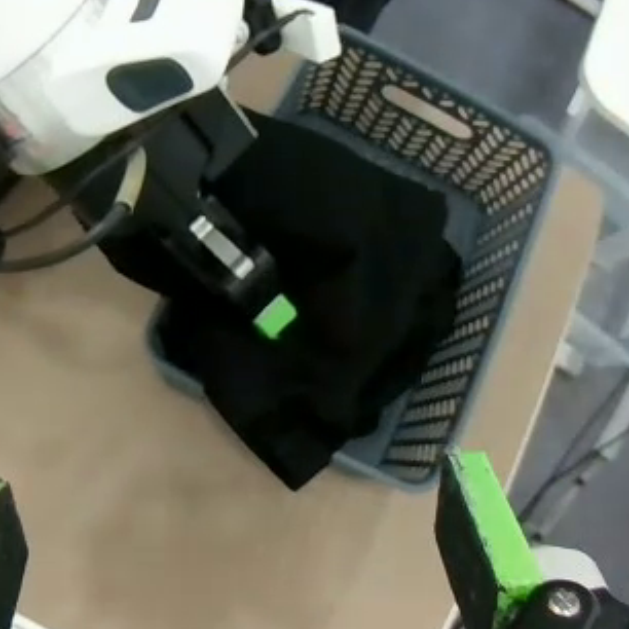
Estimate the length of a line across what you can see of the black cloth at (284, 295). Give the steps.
Physical span ≈ 20.8 cm
Opposite edges: (195, 375), (413, 182)
Apparent span = sqrt((413 - 195)^2 + (375 - 182)^2) = 291 px
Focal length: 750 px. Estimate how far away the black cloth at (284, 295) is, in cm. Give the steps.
Distance from the camera = focal length * physical span / apparent span = 750 * 20.8 / 291 = 53.6 cm
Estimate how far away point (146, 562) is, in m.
0.558
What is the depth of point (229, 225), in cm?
35.3
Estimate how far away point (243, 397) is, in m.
0.481
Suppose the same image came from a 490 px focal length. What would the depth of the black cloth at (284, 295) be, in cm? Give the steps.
Distance from the camera = focal length * physical span / apparent span = 490 * 20.8 / 291 = 35.0 cm
